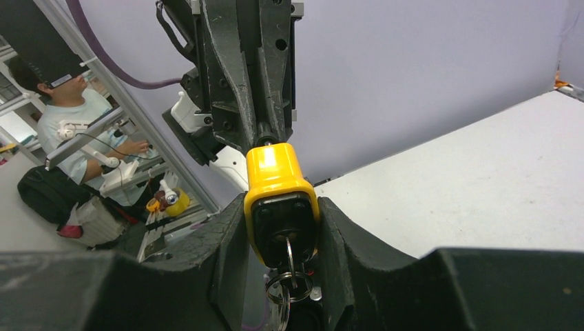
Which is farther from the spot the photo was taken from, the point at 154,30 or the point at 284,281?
That's the point at 154,30.
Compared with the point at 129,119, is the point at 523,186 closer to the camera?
yes
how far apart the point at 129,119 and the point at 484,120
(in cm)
About 102.0 cm, straight-line.
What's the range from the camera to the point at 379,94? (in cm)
Close to 77.8 cm.
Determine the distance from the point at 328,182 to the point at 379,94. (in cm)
Estimated: 27.8 cm.
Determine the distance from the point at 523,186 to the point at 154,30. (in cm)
Just about 82.9 cm.
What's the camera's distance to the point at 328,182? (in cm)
Around 86.5 cm.
